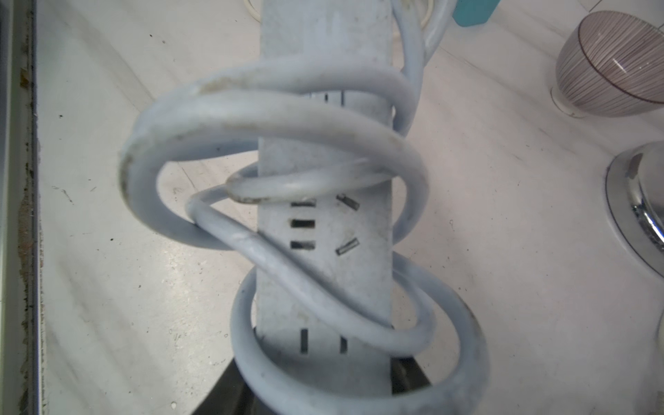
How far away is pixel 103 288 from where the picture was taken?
0.186m

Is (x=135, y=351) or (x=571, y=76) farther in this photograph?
(x=571, y=76)

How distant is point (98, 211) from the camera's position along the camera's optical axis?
20.5cm

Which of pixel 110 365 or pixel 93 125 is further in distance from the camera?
pixel 93 125

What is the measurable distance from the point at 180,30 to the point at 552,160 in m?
0.450

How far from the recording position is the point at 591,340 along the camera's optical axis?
200mm

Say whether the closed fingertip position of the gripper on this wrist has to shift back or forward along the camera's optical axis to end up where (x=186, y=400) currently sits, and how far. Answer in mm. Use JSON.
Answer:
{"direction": "forward", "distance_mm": 73}

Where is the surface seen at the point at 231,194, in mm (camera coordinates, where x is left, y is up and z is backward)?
(30, 4, -77)

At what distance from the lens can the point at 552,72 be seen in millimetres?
299

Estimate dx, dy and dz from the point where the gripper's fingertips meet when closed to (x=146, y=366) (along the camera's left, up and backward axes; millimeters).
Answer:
(132, -60, -78)

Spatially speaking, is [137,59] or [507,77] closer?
[137,59]

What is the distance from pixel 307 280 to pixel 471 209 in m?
0.221

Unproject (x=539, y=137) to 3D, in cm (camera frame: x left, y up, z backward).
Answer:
(-24.8, 7.5, -26.5)

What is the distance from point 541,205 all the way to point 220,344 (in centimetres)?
32.5

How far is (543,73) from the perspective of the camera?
297 millimetres

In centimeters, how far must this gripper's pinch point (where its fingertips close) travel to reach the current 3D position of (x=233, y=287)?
12.5

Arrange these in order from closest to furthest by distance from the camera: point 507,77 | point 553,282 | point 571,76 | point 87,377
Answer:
point 87,377, point 553,282, point 571,76, point 507,77

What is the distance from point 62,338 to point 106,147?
6.07 inches

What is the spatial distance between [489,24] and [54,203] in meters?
0.535

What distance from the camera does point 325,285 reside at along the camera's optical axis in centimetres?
7.6

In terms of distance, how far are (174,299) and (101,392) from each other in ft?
0.230

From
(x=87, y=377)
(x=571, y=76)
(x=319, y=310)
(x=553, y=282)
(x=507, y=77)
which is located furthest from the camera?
(x=507, y=77)

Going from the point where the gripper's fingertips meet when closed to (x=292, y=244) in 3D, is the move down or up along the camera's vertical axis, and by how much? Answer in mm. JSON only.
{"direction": "up", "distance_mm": 39}

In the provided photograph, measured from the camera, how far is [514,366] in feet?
0.624

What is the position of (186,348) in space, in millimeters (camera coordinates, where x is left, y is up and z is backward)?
(104, -102, -178)

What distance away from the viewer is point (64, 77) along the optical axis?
245 millimetres

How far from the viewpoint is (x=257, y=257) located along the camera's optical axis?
2.86 inches
